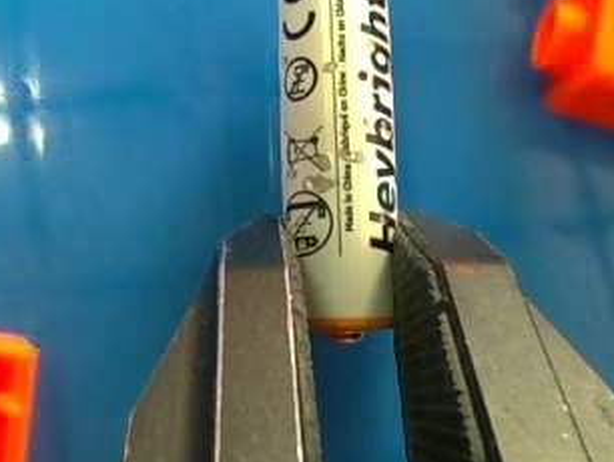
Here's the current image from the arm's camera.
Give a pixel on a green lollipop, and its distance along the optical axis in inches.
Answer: There isn't a green lollipop in this view.
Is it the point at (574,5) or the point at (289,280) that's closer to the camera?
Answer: It looks like the point at (289,280) is nearer.
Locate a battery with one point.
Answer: (338,121)
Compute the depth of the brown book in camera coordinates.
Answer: I can't find the brown book in this picture.
